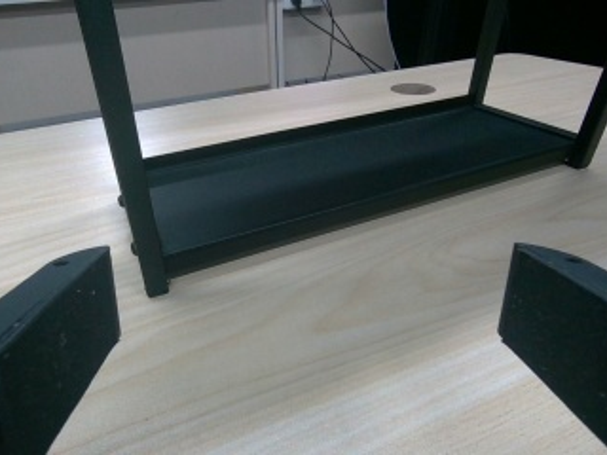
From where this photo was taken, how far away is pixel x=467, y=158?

approx. 15.0 in

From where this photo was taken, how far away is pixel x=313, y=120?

approx. 19.6 in

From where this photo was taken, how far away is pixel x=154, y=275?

approx. 9.5 in

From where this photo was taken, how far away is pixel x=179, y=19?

approx. 51.0 in

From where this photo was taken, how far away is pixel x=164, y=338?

approx. 8.5 in

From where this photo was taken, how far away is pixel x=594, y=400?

approx. 3.0 in

